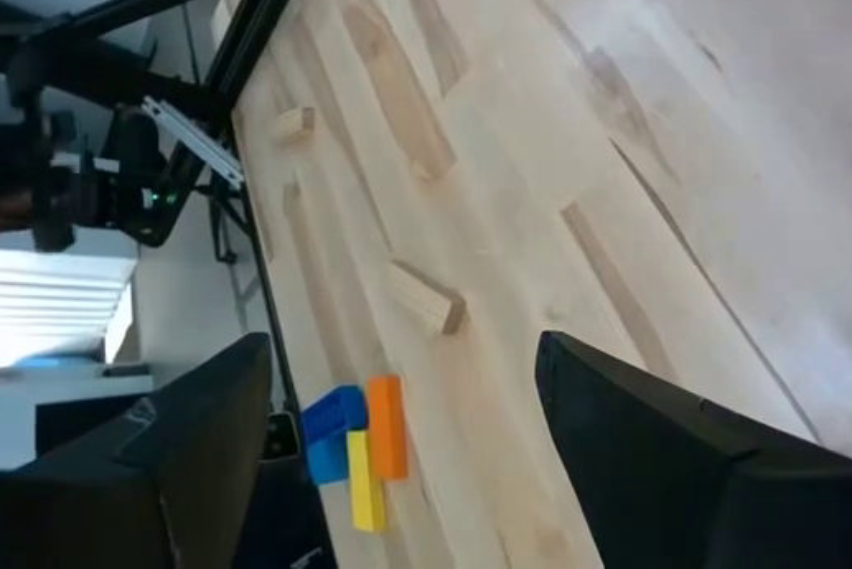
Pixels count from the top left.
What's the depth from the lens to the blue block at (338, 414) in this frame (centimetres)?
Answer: 42.4 cm
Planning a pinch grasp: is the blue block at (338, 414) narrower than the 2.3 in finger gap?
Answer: yes
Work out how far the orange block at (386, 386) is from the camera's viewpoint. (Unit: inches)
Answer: 15.6 in
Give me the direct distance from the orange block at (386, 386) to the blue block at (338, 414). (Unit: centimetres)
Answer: 5.5 cm
